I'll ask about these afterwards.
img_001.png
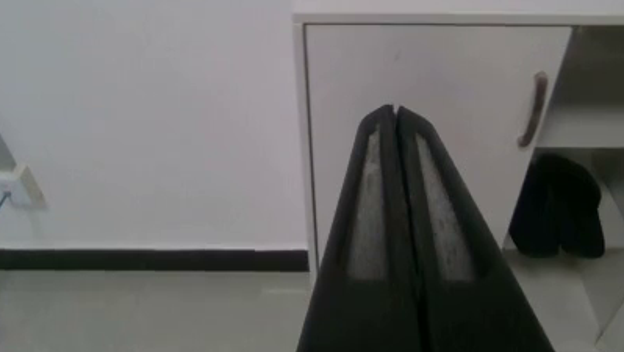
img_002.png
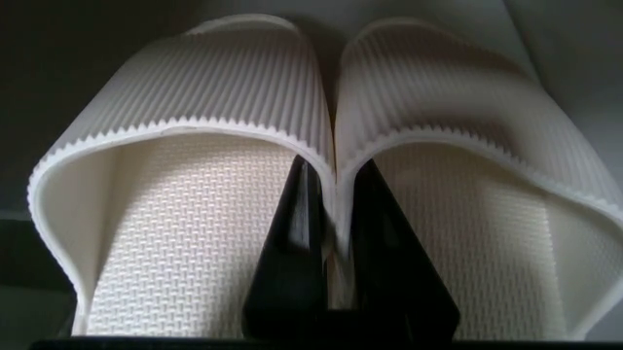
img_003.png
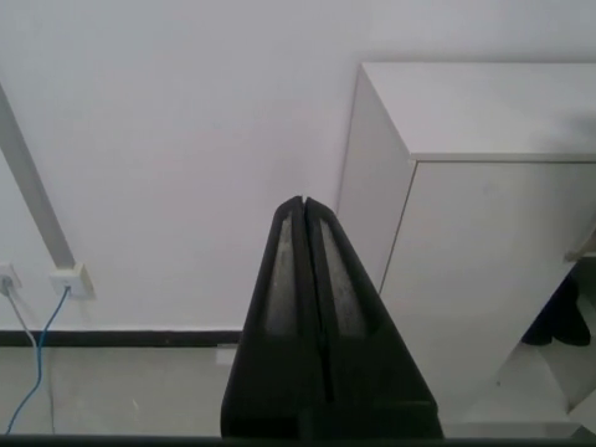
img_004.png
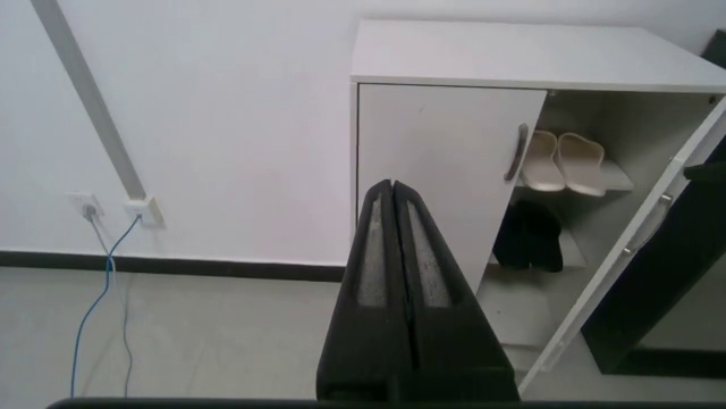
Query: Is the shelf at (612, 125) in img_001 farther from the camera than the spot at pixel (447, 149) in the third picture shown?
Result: Yes
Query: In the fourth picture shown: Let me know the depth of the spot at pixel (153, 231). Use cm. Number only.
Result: 114.0
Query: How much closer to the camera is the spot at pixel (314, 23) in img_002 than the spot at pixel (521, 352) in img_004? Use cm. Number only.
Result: 73.6
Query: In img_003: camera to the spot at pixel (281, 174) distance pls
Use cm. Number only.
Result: 79.0
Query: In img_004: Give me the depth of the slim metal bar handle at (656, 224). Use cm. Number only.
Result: 63.7
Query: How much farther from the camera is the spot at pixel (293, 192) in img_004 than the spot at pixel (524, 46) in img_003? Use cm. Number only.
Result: 35.4
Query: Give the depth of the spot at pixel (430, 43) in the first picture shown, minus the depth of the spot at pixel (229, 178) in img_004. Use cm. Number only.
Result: -52.3
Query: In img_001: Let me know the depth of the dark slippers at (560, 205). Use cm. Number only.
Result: 85.7
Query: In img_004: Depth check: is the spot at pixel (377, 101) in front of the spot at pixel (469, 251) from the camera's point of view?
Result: Yes
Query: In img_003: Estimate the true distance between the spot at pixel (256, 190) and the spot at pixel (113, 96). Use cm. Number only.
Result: 30.6
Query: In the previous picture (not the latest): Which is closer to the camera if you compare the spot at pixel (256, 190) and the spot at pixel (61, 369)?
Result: spot at pixel (256, 190)
